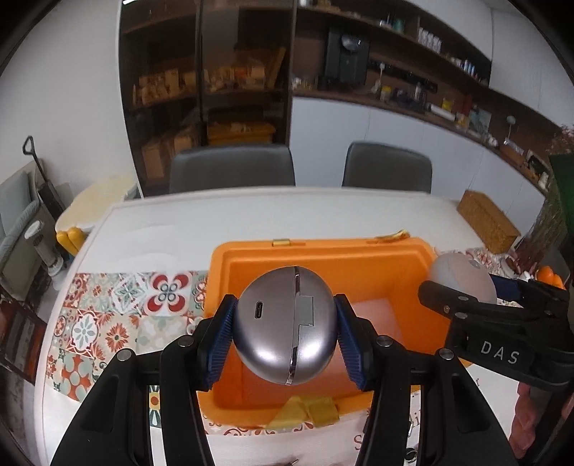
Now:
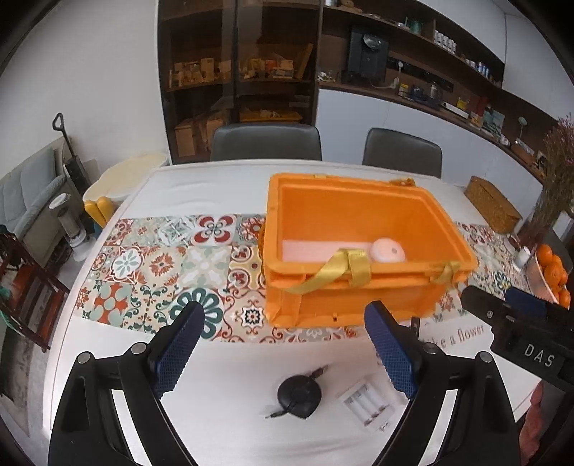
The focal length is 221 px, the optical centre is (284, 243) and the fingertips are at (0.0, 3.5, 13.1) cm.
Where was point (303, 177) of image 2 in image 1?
[258, 247]
